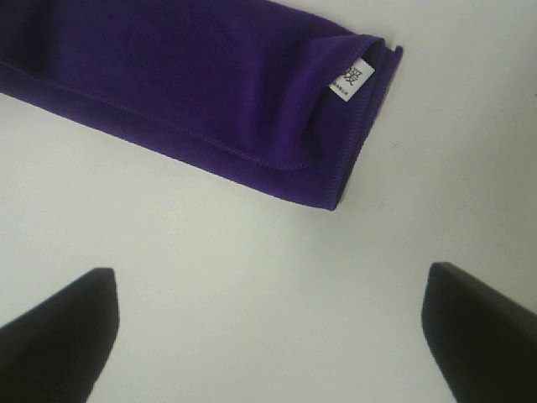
required jaw opening for the small white tag seen at (346,86) (millimeters):
14
est. length of the small white tag seen at (346,86) (millimeters):
26
the small white tag seen at (346,86) distance from viewpoint (millimeters):
272
